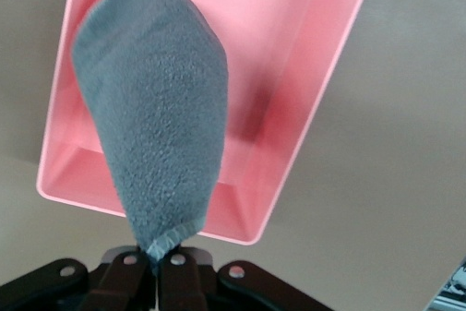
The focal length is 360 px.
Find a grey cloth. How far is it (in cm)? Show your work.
Location: (150, 64)
Opposite edges: (99, 136), (226, 91)
Apparent size = √((226 − 99)² + (136 − 91)²) = 135 px
Real size ≈ 6.4 cm
Distance from the camera = focal length × real size ÷ apparent size = 360 × 6.4 ÷ 135 = 17.1 cm
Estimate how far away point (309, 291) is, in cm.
54.5
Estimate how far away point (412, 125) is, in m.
0.453
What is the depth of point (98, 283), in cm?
11.0
